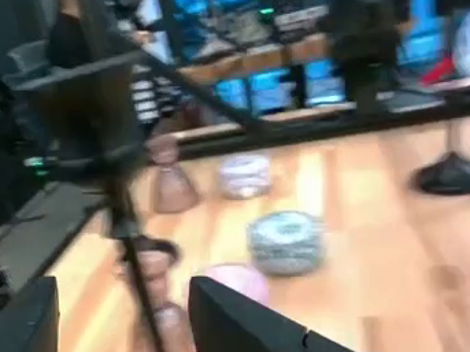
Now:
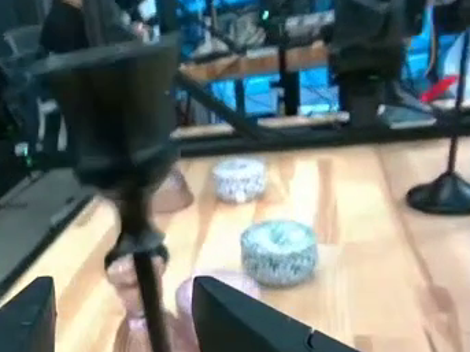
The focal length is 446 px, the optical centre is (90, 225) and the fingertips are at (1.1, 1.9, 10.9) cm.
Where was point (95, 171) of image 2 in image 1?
[75, 172]
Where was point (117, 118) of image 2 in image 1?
[92, 125]
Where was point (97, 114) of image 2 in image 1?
[70, 122]
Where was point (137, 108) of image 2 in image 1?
[105, 115]
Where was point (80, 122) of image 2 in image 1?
[61, 131]
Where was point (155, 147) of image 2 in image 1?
[125, 146]
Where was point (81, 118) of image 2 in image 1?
[62, 127]
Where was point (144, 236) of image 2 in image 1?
[125, 224]
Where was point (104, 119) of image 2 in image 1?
[78, 127]
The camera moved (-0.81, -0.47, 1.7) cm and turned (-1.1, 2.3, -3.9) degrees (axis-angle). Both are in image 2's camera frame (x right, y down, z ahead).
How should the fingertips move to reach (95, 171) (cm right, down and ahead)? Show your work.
In image 1: (75, 172)
Lens distortion: small
Corrected for the turn = (75, 172) rotated by (1.1, -2.3, 3.9) degrees = (61, 162)
Parallax in x = 61 − 95 = -34 px
Pixels from centre = 61 − 90 = -29 px
Depth = (focal length × move right − pixels from centre × move ahead) / parallax = (446 × (-0.81) − (-29) × 1.7) / (-34) = (-361.26 − (-49.3)) / (-34) = -311.96 / (-34) = 9.2 cm
Right of the camera = (x − centre x) × depth / focal length = (95 − 90) × 9.2 / 446 = 0.1 cm
Down from the camera = (y − centre y) × depth / focal length = (171 − 225) × 9.2 / 446 = -1.1 cm
From the fingertips = (right, down, depth) − fingertips = (0.1, -1.1, 9.2) − (1.1, 1.9, 10.9) = (-1.0, -3.0, -1.7) cm
Would the fingertips close on that exact spot? no
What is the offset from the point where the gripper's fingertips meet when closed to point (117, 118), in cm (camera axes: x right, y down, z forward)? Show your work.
In image 1: (92, 125)
Lens distortion: small
Corrected for the turn = (92, 125) rotated by (1.1, -2.3, 3.9) degrees = (81, 116)
Parallax in x = 81 − 117 = -36 px
Pixels from centre = 81 − 90 = -9 px
Depth = (focal length × move right − pixels from centre × move ahead) / parallax = (446 × (-0.81) − (-9) × 1.7) / (-36) = (-361.26 − (-15.3)) / (-36) = -345.96 / (-36) = 9.6 cm
Right of the camera = (x − centre x) × depth / focal length = (117 − 90) × 9.6 / 446 = 0.6 cm
Down from the camera = (y − centre y) × depth / focal length = (118 − 225) × 9.6 / 446 = -2.3 cm
From the fingertips = (right, down, depth) − fingertips = (0.6, -2.3, 9.6) − (1.1, 1.9, 10.9) = (-0.5, -4.2, -1.3) cm
Would the fingertips close on that exact spot? no
